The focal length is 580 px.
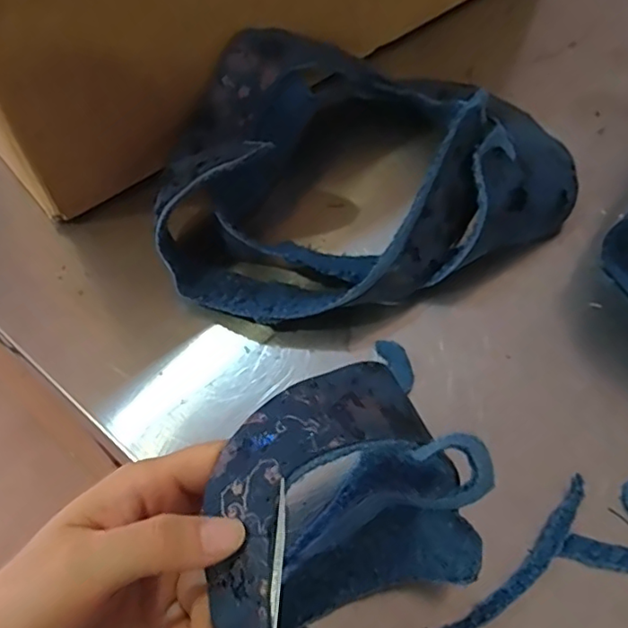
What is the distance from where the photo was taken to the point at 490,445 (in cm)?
28.8

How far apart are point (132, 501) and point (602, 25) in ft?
1.743

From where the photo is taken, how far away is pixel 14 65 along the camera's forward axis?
0.303m

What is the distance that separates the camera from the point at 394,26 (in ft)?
1.578

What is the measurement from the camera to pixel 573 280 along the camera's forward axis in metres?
0.353

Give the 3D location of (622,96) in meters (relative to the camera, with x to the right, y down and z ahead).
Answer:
(0.227, -0.158, 0.466)

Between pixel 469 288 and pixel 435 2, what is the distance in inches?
11.05

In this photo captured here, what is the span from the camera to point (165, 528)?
0.181 metres

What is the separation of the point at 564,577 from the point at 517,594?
0.085 ft

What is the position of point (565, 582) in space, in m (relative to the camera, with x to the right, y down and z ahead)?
(0.110, 0.118, 0.251)

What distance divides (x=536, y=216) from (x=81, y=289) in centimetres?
27.5

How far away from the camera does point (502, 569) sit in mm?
252

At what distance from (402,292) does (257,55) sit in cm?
17.3

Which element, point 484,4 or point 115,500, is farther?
point 484,4

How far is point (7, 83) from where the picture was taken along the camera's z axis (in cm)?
30.7

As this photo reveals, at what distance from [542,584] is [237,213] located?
272mm

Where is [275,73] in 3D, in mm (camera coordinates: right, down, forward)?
(-25, -146, 369)

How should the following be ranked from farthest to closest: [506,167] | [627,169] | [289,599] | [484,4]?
[484,4], [627,169], [506,167], [289,599]

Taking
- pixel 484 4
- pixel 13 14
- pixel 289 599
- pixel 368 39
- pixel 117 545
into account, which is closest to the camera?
pixel 117 545

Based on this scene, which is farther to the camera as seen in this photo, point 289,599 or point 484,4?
point 484,4

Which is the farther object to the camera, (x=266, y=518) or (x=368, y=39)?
(x=368, y=39)

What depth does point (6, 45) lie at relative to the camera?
29.4 centimetres

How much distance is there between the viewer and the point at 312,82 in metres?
0.388
